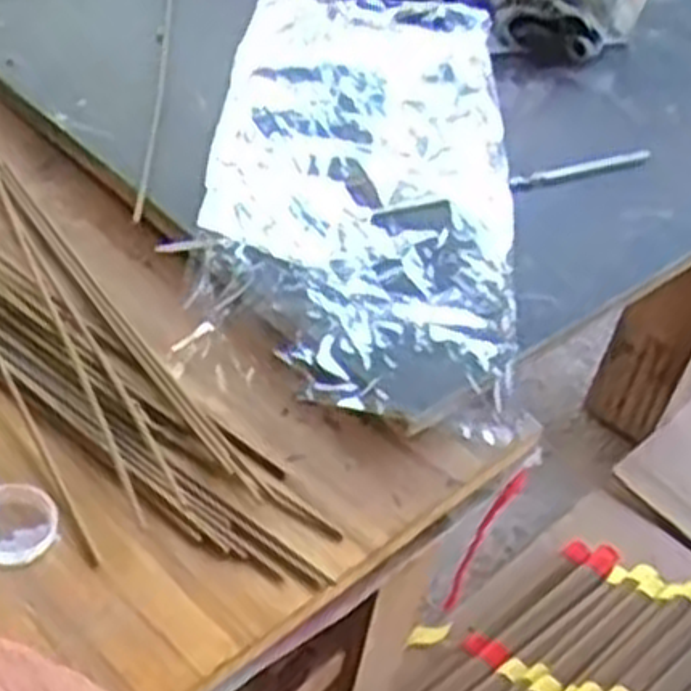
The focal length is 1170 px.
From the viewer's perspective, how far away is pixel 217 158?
652 millimetres

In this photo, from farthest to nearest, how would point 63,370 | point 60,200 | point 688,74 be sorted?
1. point 688,74
2. point 60,200
3. point 63,370

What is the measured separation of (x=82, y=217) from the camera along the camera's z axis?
65.0cm

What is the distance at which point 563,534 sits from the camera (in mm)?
1072

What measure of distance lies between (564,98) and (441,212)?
213 millimetres

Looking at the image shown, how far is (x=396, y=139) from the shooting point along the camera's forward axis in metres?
0.708

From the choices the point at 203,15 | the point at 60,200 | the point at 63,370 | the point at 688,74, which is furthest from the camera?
the point at 688,74

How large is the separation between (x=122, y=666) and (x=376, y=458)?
16.1 cm

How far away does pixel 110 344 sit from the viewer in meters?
0.578

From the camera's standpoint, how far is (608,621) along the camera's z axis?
0.981 m

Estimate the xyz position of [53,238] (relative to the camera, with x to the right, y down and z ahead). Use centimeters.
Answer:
(-15.9, -5.8, 63.5)

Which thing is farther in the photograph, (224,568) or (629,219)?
(629,219)

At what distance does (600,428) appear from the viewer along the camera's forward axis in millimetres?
1219

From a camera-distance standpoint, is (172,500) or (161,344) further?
(161,344)

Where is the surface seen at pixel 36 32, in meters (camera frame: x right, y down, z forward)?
(-0.203, -0.205, 0.769)

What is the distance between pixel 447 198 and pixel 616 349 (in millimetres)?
543

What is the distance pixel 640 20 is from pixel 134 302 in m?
0.496

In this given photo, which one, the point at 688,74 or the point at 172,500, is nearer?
the point at 172,500

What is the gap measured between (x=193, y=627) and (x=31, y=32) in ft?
1.495

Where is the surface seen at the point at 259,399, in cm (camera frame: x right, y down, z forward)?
(-4.2, 2.6, 57.0)

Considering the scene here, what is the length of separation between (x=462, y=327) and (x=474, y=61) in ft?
0.852

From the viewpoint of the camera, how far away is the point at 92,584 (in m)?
0.483

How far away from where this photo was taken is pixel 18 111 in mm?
718
